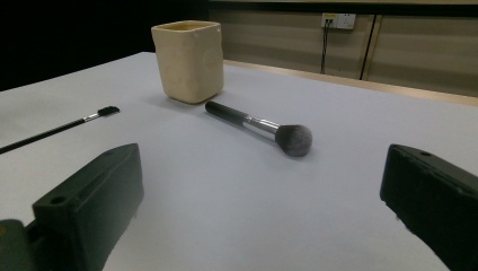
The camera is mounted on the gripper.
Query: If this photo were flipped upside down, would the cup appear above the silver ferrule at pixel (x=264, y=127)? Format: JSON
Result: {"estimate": "no"}
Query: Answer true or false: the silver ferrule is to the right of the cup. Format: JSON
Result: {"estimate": "true"}
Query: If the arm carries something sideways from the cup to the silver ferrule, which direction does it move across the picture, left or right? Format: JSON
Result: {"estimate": "right"}
